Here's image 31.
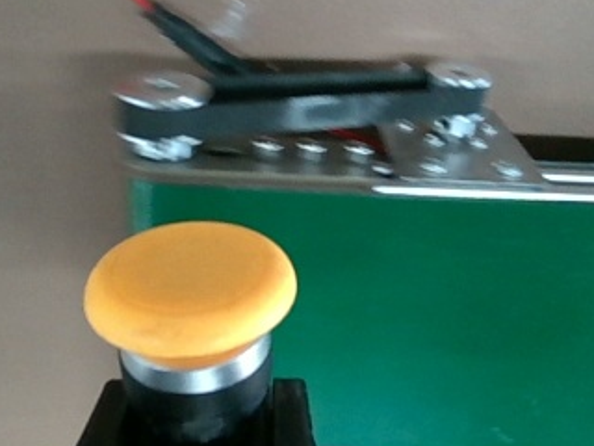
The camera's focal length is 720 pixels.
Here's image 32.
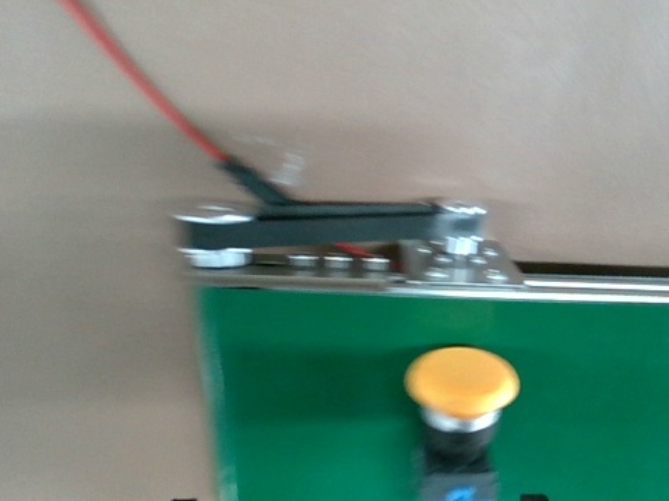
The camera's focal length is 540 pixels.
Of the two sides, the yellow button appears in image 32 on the right.
